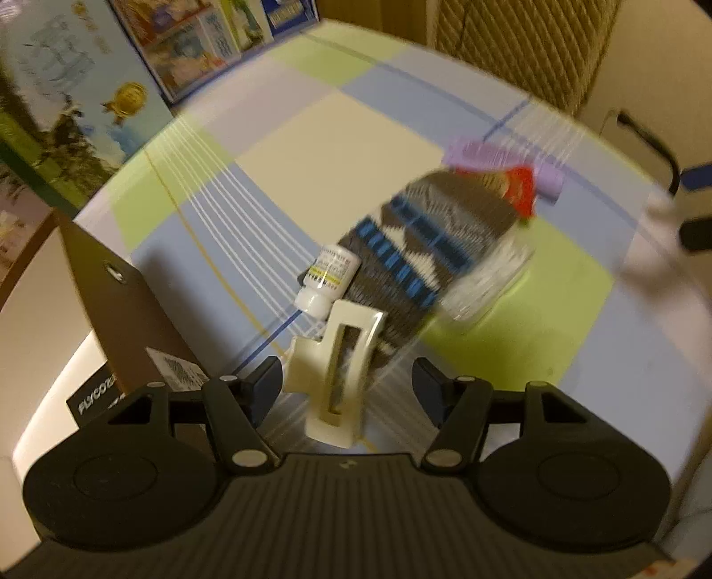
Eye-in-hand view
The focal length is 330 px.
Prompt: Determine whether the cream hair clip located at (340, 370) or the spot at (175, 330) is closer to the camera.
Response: The cream hair clip located at (340, 370).

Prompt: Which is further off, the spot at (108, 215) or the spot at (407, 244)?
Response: The spot at (108, 215).

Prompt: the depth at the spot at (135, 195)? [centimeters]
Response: About 31.2 centimeters.

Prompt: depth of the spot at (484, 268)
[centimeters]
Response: About 20.1 centimeters.

